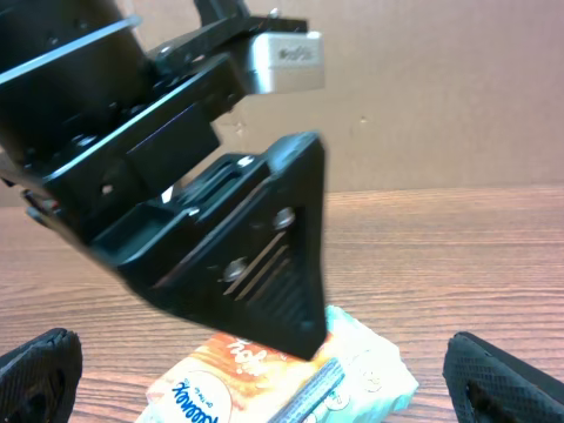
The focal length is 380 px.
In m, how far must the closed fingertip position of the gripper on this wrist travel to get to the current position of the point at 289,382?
0.068

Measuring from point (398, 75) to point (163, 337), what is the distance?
0.452m

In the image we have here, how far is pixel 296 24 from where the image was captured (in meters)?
0.157

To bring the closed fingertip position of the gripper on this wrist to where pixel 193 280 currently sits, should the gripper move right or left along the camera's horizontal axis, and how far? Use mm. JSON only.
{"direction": "left", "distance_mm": 19}

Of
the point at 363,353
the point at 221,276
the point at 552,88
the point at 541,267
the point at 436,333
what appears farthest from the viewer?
the point at 552,88

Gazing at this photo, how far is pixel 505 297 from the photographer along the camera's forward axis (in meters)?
0.373

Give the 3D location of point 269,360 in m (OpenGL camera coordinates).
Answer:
(-0.006, -0.064, -0.163)

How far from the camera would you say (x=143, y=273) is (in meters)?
0.092

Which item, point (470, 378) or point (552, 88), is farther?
point (552, 88)

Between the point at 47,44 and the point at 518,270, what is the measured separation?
451 millimetres

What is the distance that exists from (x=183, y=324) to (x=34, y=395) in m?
0.318

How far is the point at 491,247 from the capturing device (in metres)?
0.450

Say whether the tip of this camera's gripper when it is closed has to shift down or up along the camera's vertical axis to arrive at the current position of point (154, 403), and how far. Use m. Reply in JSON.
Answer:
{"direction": "down", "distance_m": 0.045}

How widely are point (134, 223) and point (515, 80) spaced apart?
574mm

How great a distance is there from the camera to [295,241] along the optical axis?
0.422 feet

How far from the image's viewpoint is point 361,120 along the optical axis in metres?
0.573

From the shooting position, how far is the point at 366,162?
60.2 centimetres

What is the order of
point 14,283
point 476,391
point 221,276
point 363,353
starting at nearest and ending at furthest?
point 476,391, point 221,276, point 363,353, point 14,283

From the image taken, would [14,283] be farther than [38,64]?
Yes

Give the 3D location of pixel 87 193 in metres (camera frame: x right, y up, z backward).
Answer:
(-0.048, 0.004, -0.091)

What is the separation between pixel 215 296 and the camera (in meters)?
0.109

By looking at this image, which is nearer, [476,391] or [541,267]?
[476,391]

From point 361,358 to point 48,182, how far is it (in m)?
0.152

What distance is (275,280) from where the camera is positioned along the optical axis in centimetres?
12.5

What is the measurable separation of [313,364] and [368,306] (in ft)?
0.771

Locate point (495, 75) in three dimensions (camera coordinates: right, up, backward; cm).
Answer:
(28.5, 18.2, -51.9)

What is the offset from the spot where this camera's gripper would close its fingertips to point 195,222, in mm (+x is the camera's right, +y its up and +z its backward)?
(-18, 32, -6)
